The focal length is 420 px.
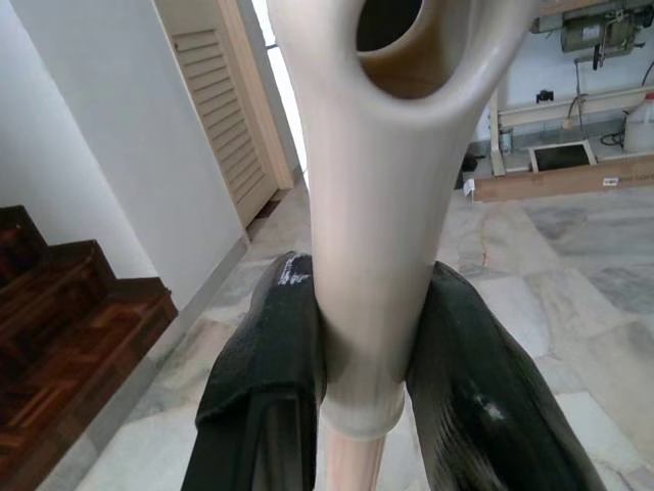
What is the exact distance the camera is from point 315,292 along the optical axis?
82mm

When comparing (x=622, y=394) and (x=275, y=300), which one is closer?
(x=275, y=300)

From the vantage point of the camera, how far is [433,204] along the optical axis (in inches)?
2.41

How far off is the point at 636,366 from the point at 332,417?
3.584ft

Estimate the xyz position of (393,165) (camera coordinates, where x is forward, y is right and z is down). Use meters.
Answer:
(0.056, 0.009, -0.011)

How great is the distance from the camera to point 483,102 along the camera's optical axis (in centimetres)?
6.1

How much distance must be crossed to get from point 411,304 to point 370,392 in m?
0.026

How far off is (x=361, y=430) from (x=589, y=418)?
3.205ft

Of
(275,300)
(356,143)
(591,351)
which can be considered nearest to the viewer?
(356,143)

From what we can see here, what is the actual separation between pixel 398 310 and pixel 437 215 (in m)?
0.018

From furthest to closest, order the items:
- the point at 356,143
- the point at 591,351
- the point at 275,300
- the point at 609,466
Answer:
the point at 591,351 > the point at 609,466 > the point at 275,300 > the point at 356,143

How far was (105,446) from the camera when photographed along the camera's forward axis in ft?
3.570

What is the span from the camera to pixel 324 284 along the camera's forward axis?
0.076m

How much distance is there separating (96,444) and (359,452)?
1215 millimetres

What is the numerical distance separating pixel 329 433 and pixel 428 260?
6.7 centimetres

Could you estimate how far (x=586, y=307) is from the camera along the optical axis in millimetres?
1097

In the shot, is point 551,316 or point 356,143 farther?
point 551,316

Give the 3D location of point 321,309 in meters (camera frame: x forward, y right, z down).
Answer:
(0.079, -0.001, 0.012)

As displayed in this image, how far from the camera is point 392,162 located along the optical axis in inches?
2.19

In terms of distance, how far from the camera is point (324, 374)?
0.080 m

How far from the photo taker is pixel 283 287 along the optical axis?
8.5cm

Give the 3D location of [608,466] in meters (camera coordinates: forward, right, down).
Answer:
(0.784, 0.532, 0.419)

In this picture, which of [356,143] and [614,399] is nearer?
[356,143]
